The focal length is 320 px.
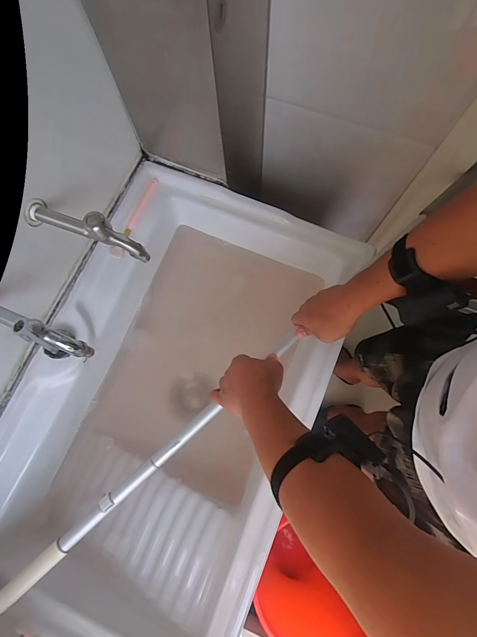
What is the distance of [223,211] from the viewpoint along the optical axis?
0.67m

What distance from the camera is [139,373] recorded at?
0.69 meters

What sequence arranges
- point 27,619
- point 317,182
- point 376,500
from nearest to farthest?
point 376,500
point 27,619
point 317,182

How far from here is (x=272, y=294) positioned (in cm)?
72.6

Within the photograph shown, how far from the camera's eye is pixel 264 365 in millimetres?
481

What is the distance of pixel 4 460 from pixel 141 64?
0.68 m

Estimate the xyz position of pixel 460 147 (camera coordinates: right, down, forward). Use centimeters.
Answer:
(41.2, -31.7, 59.9)

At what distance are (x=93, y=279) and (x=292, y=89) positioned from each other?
543mm

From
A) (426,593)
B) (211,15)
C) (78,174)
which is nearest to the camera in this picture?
(426,593)

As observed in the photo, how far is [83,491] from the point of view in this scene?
2.062 ft

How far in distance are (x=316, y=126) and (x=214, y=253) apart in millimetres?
355

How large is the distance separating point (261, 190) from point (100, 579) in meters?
0.95

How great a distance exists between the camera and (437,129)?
62.5 cm

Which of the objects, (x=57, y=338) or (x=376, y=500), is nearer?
(x=376, y=500)

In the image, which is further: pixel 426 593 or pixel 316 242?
pixel 316 242

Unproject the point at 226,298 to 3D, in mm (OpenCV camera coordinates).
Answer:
(-27, -45, 736)

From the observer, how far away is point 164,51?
433 mm

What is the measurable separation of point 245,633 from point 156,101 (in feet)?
4.77

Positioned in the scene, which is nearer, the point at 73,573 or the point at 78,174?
the point at 73,573

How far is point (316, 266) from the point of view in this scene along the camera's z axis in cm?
68.5

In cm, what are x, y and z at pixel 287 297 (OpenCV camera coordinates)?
(11.0, -4.6, 71.9)

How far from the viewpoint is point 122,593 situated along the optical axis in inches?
21.91

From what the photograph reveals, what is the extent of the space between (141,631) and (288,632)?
21.30 inches
